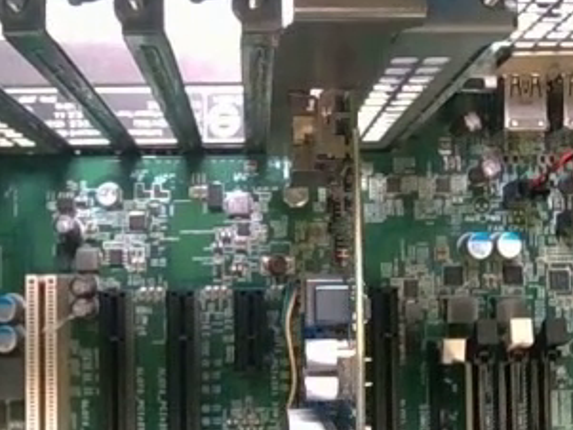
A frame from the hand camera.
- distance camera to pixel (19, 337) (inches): 8.8
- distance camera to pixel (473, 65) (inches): 6.1
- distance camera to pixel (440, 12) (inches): 5.1
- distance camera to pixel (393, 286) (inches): 9.3
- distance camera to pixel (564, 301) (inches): 9.3
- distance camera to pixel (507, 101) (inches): 8.9
